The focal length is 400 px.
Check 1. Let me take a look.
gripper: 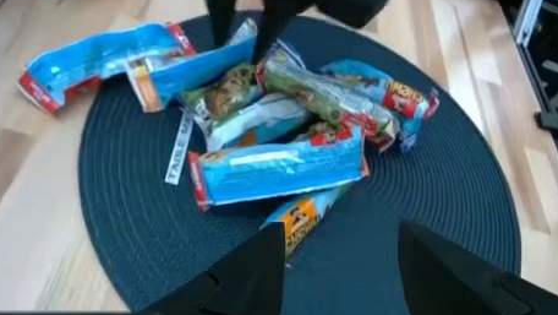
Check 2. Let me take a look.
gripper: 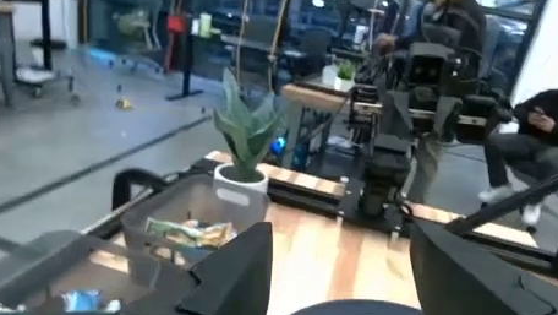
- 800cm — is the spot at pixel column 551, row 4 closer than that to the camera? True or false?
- true
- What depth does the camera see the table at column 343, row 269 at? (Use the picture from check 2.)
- about 61cm
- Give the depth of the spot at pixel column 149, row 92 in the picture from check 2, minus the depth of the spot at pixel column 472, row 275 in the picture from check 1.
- 461cm
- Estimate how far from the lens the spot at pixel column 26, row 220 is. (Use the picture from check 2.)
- about 210cm
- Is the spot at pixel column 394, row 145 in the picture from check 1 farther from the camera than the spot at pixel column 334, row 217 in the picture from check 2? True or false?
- false
